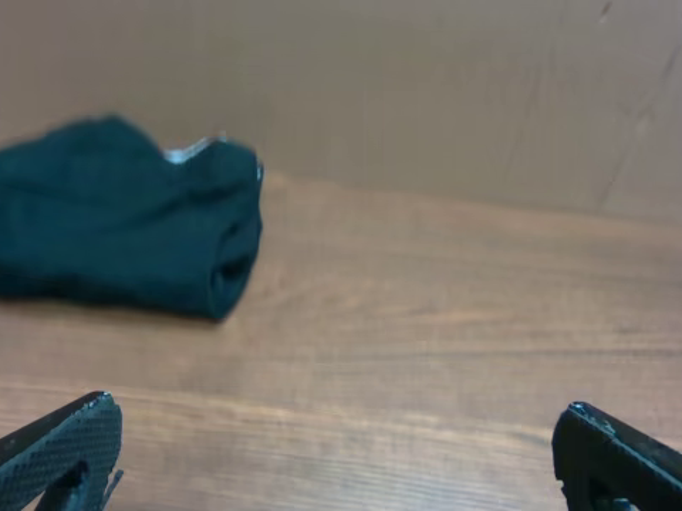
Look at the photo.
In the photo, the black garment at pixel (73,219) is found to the left of the gripper.
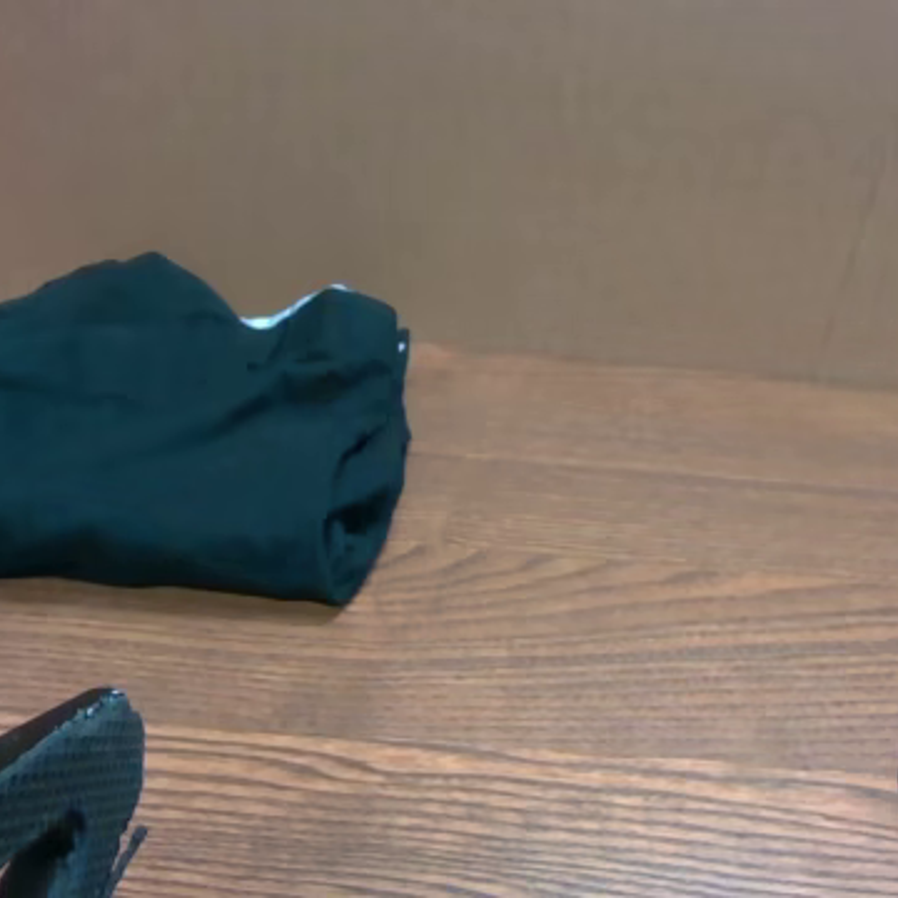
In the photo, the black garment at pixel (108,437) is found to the left of the gripper.
